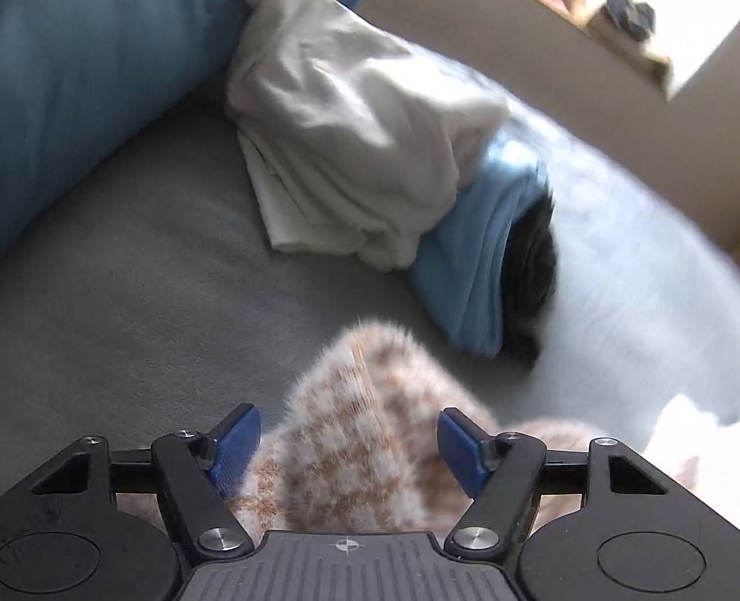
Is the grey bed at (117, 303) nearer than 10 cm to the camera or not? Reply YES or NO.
NO.

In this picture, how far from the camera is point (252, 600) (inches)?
2.0

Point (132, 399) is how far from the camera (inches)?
7.9

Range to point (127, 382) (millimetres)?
204

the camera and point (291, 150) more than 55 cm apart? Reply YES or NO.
NO.

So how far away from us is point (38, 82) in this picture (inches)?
6.5

